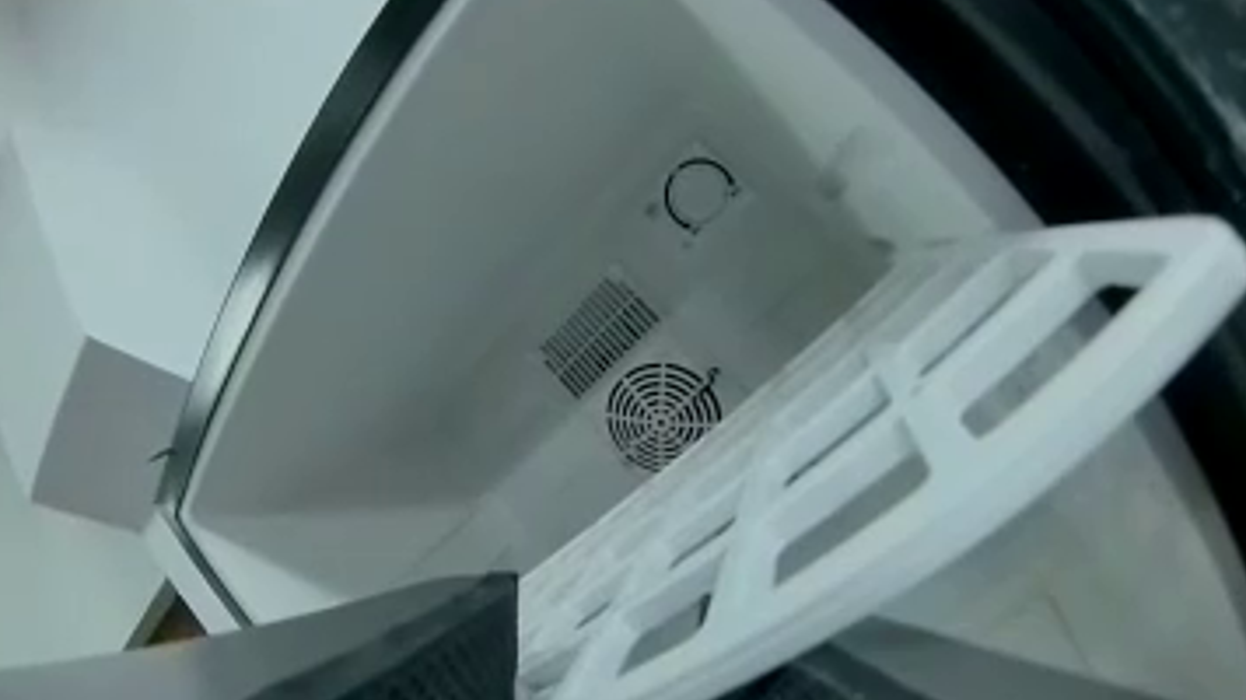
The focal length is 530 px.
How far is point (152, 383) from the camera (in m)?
0.60
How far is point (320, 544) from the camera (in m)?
0.30
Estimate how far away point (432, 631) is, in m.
0.08
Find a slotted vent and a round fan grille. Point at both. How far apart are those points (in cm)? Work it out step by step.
Slotted vent: pixel (610, 320), depth ≈ 36.0 cm
Round fan grille: pixel (663, 407), depth ≈ 35.4 cm
Offset across the image ≈ 6.9 cm
Depth offset = 36.0 - 35.4 = 0.6 cm
Distance = √(offset across the image² + depth offset²) = √(6.9² + 0.6²) = 6.9 cm
